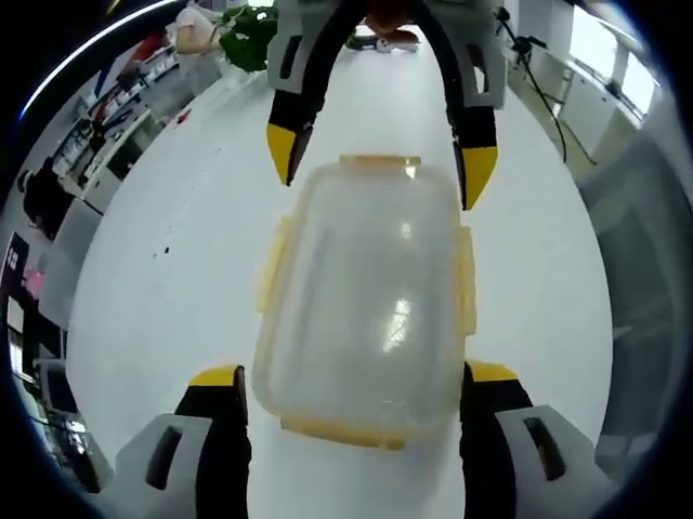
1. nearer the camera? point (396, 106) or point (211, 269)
point (211, 269)
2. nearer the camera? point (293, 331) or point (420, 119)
point (293, 331)
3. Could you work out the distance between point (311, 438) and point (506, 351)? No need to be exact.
approximately 17 centimetres
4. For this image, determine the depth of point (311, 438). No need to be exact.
approximately 14 centimetres
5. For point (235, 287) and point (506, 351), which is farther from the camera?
point (235, 287)
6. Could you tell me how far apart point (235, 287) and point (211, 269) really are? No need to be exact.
approximately 5 centimetres
